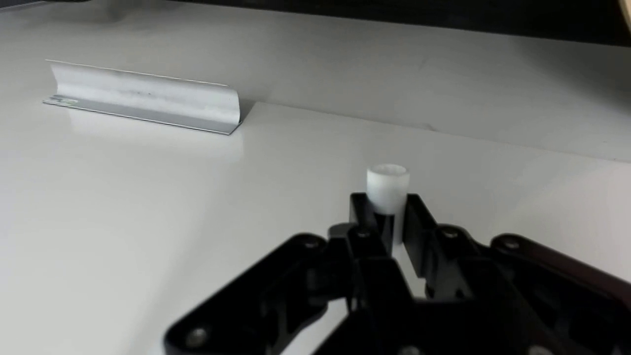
Question: Please give distance of pixel 13,27 from pixel 38,131.
Options: 353 mm | 1593 mm | 750 mm | 3386 mm
Answer: 750 mm

Question: Pixel 368,136 or pixel 122,244: which one is farther away from the camera?
Options: pixel 368,136 | pixel 122,244
Answer: pixel 368,136

Question: In three-dimensional space, how far apart are pixel 103,92 and pixel 122,244?
Options: 162 mm | 659 mm | 327 mm
Answer: 327 mm

Question: Depth check: which is nearer the camera, pixel 208,58 or pixel 103,92?
Options: pixel 103,92 | pixel 208,58
Answer: pixel 103,92

Question: From this vantage point, how far off is pixel 197,90?
Options: 791 mm | 495 mm | 1266 mm
Answer: 495 mm

